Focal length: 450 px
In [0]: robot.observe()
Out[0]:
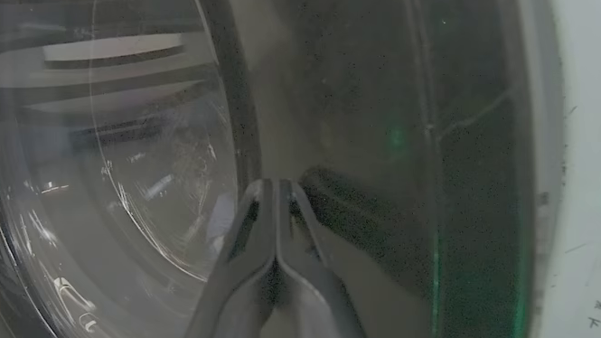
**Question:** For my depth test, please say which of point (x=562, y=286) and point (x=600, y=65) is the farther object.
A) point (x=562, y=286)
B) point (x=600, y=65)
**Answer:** A) point (x=562, y=286)

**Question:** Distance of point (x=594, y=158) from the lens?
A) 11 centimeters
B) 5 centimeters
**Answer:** A) 11 centimeters

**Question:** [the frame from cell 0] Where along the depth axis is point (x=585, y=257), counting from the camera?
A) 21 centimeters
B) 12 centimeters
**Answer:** B) 12 centimeters

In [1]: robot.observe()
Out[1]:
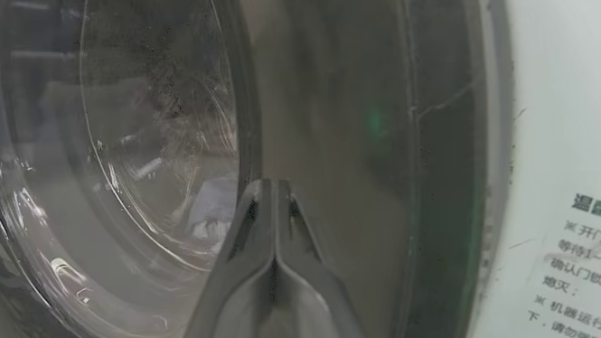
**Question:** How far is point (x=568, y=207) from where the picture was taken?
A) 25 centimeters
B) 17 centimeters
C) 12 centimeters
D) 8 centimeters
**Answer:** C) 12 centimeters

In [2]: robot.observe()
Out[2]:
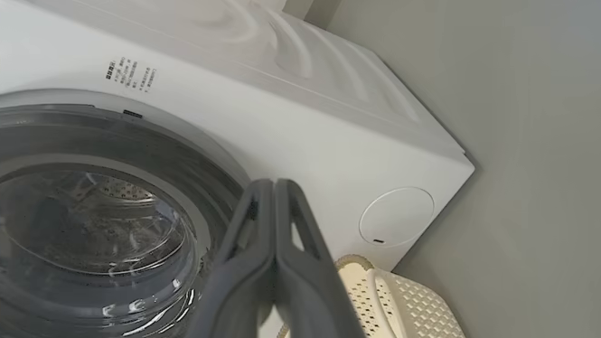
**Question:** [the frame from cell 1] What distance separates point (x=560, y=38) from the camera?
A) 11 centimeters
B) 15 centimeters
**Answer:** A) 11 centimeters

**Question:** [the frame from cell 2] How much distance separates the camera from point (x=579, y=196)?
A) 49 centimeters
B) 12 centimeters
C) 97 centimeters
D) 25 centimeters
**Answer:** A) 49 centimeters

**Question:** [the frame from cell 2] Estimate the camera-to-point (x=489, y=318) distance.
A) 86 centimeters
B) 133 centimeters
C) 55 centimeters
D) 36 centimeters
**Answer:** C) 55 centimeters

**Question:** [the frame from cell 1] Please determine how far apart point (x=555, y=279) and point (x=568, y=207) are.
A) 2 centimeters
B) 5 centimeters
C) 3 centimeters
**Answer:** A) 2 centimeters

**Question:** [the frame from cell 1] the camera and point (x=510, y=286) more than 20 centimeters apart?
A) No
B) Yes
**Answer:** A) No

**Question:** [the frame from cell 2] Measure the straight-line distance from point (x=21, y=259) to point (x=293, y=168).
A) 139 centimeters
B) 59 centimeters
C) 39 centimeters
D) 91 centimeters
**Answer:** C) 39 centimeters

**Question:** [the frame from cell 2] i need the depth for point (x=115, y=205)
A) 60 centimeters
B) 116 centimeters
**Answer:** A) 60 centimeters

